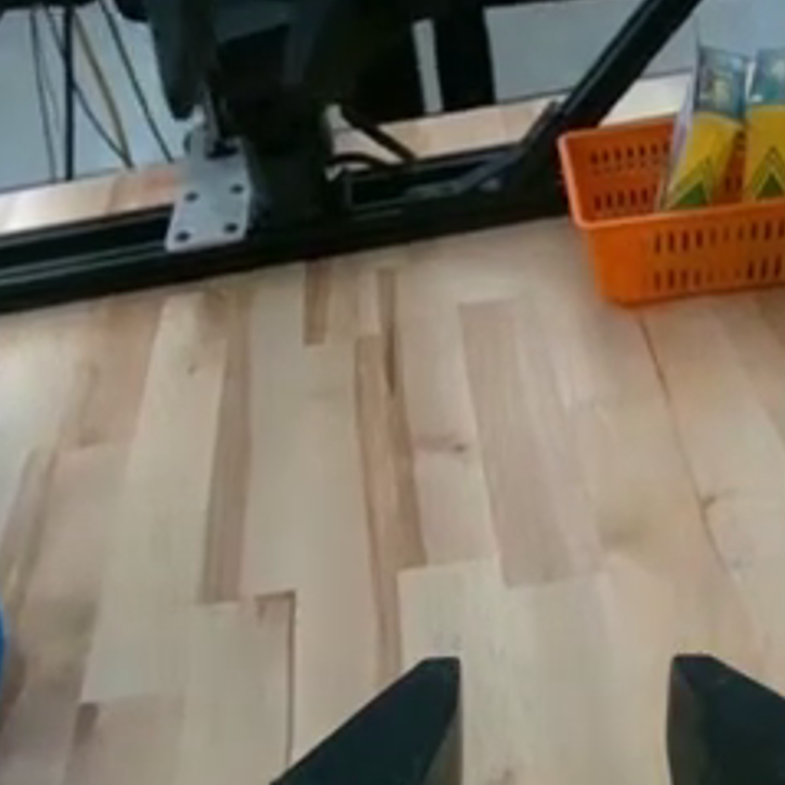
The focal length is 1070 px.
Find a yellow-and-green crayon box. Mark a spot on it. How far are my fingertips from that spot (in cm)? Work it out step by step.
Where the fingertips would meet: pixel (570, 694), depth ≈ 11.0 cm
Yellow-and-green crayon box: pixel (707, 126), depth ≈ 52.9 cm
Forward = object depth - fingertip depth = 52.9 - 11.0 = 41.9 cm
Right of the fingertips ≈ 10.7 cm
Down from the fingertips ≈ -21.0 cm
Straight-line distance = √(forward² + right² + down²) = √(41.9² + 10.7² + (-21.0)²) = 48.1 cm
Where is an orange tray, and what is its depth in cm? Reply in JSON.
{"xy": [671, 254], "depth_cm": 55.0}
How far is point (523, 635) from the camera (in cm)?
41.6
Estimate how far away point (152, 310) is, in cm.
64.2
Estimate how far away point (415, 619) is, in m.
0.43
